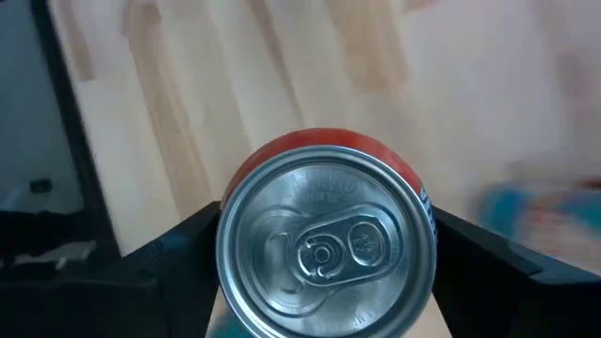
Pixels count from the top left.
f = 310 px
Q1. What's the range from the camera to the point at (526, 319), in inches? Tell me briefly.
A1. Seen from the camera, the point at (526, 319) lies at a depth of 2.4 in.

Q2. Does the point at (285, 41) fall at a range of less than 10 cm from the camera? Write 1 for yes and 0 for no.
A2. 0

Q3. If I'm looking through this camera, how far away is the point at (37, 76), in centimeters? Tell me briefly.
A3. The point at (37, 76) sits 27.9 cm from the camera.

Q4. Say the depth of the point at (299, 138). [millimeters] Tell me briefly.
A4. The camera is separated from the point at (299, 138) by 81 mm.

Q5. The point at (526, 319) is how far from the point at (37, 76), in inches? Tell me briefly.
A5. Measured in 3D, the distance from the point at (37, 76) to the point at (526, 319) is 14.8 in.

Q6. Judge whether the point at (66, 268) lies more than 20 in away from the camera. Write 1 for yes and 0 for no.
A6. 0

